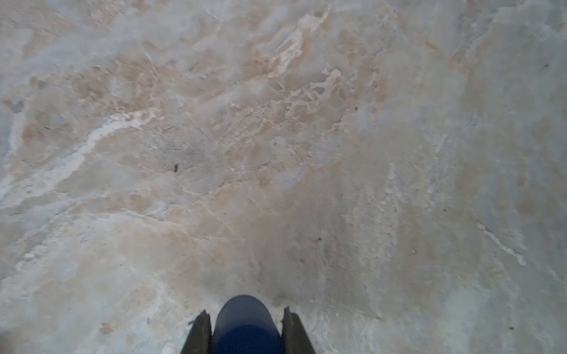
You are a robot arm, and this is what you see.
(1) closer one? the spot at [91, 280] / the spot at [492, 109]
Solution: the spot at [91, 280]
(2) closer one? the spot at [545, 159] / the spot at [46, 241]
Solution: the spot at [46, 241]
(3) Straight-line distance, the spot at [129, 71] to the spot at [492, 109]?
Solution: 177 mm
(4) How far does the camera sit from the spot at [370, 160]?
Solution: 137 mm
